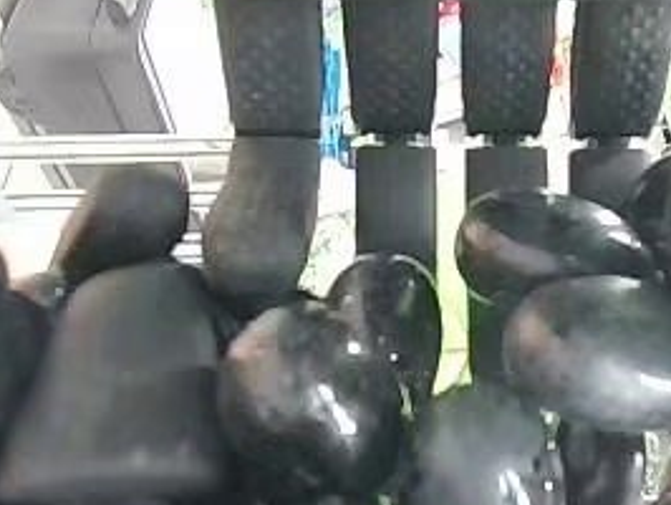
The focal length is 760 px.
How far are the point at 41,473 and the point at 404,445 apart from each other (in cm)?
4.0

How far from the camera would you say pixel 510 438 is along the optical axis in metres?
0.078

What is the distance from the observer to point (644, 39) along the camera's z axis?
0.091 meters

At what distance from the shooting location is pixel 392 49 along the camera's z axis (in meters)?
0.114

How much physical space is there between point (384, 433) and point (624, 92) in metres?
0.065

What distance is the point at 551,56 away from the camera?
0.110 meters

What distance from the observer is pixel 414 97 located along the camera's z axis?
0.404 feet

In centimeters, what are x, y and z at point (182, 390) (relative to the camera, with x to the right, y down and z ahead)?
(-1.4, 1.3, 7.7)

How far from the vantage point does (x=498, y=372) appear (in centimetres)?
8.5

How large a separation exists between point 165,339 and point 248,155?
0.036 m

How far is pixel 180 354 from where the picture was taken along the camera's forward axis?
0.277 feet

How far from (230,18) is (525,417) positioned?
2.54 inches

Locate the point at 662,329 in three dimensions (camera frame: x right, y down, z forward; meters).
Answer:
(0.034, 0.008, 0.075)

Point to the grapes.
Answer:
[351,475]

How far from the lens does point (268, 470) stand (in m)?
0.068
